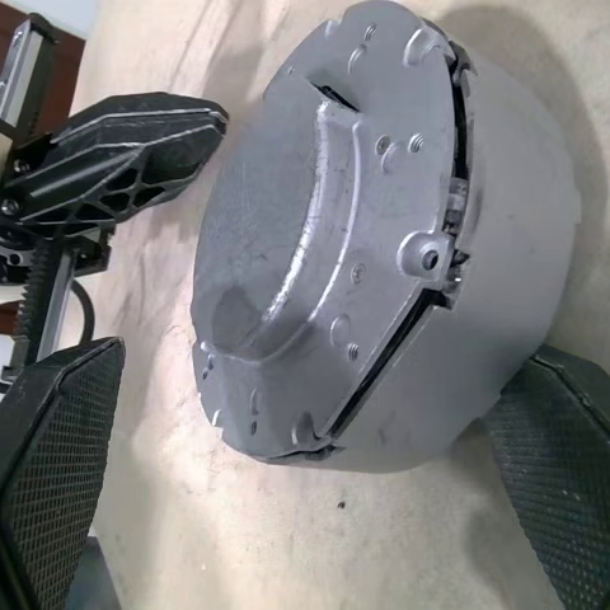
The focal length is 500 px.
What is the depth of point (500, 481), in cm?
9.4
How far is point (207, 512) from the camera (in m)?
0.185
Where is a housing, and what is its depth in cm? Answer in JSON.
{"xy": [484, 345], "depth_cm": 7.9}
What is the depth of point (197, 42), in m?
0.265
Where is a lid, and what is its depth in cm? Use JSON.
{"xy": [332, 240], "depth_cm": 8.3}
